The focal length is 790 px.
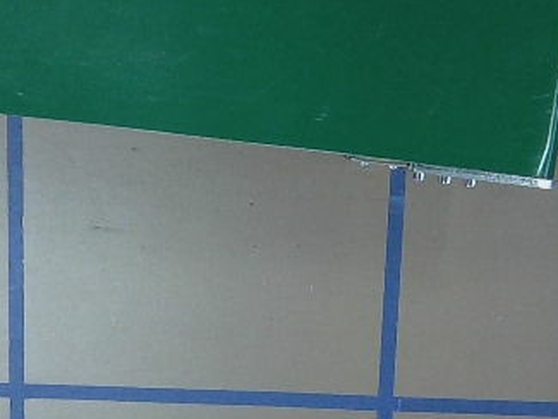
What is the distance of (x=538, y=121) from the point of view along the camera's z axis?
42.9 centimetres

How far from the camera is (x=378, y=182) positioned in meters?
0.506

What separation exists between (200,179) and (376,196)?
114 millimetres

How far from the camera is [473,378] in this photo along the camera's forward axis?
0.521 m

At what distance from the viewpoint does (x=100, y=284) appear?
520 mm

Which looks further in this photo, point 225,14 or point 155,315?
point 155,315

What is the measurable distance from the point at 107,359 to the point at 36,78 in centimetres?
19.6

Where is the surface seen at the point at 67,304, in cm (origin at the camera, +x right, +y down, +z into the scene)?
(-13.9, 6.3, 52.3)

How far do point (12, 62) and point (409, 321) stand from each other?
0.949 feet

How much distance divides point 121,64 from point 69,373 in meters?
0.218

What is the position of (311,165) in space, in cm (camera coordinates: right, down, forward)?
(2.1, -2.8, 50.6)

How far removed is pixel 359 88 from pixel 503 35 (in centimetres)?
8.2

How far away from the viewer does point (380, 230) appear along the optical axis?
51.0 cm

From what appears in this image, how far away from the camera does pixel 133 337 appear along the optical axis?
52.4 centimetres

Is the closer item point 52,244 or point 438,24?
point 438,24

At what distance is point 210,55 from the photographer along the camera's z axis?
430mm

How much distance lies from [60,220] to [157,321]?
9.1 centimetres

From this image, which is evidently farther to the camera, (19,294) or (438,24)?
(19,294)

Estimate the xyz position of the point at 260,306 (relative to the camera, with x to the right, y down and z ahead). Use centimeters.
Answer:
(-1.2, 6.4, 51.9)

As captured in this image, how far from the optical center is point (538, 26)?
42.4 centimetres

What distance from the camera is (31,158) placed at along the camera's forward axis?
0.510 metres
